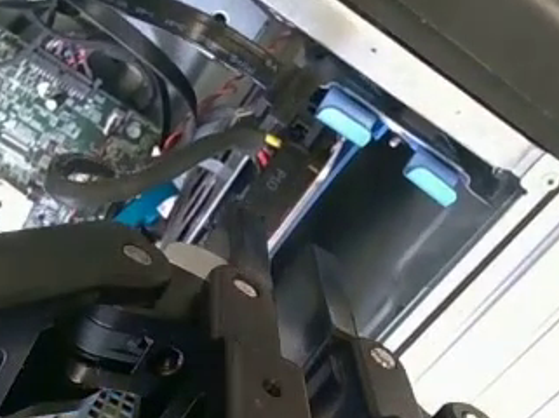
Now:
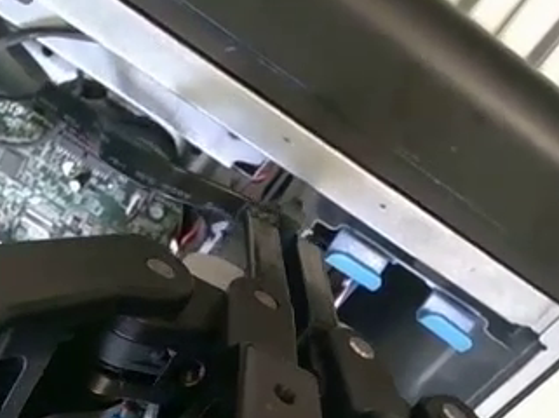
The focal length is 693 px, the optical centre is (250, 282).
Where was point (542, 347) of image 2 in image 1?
[522, 192]
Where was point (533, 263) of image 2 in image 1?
[513, 103]
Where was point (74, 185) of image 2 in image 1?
[50, 105]
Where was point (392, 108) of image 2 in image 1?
out of view
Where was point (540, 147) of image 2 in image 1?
out of view
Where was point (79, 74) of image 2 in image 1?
out of view
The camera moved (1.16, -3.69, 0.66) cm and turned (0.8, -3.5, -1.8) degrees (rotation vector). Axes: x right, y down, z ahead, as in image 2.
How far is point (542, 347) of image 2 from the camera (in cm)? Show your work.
Match in image 1: (522, 192)
Lens distortion: small
Without the rotation = (522, 192) rotated by (-0.8, 3.5, 1.8) degrees = (574, 209)
Parallax in y = 209 - 347 = -138 px
Pixels from centre = 209 - 282 = -73 px
Depth = (focal length · move down - pixels from centre · move ahead) / parallax = (693 · (-3.69) - (-73) · 0.66) / (-138) = (-2557.17 - (-48.18)) / (-138) = -2508.99 / (-138) = 18.2 cm
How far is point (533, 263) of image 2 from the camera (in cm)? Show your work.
Match in image 1: (513, 103)
Lens distortion: small
Without the rotation = (513, 103) rotated by (-0.8, 3.5, 1.8) degrees = (567, 118)
Parallax in y = 118 - 263 = -145 px
Pixels from centre = 118 - 282 = -164 px
Depth = (focal length · move down - pixels from centre · move ahead) / parallax = (693 · (-3.69) - (-164) · 0.66) / (-145) = (-2557.17 - (-108.24)) / (-145) = -2448.93 / (-145) = 16.9 cm
